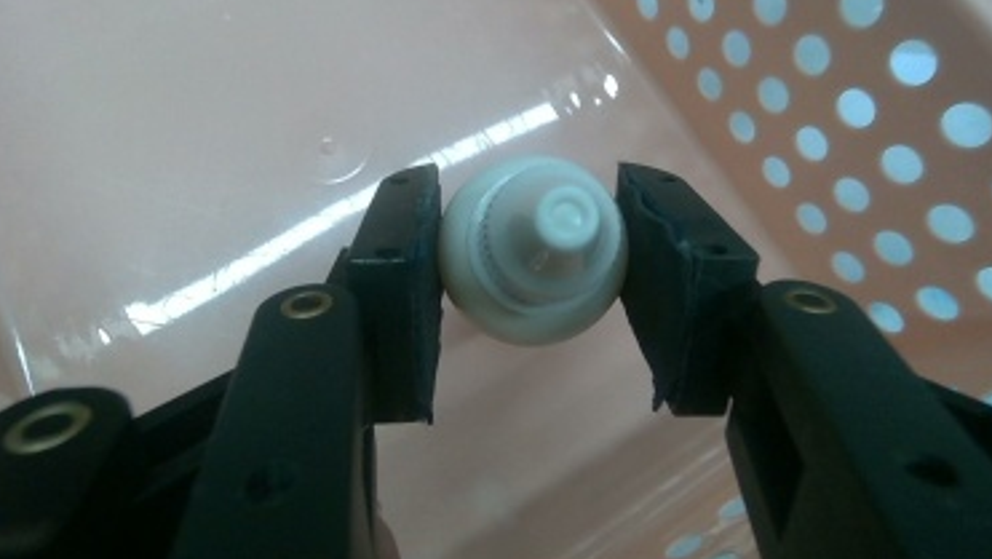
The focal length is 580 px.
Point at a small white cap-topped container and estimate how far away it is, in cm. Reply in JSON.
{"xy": [533, 247], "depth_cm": 8.9}
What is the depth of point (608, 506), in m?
0.146
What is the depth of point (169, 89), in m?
0.171
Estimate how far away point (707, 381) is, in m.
0.084
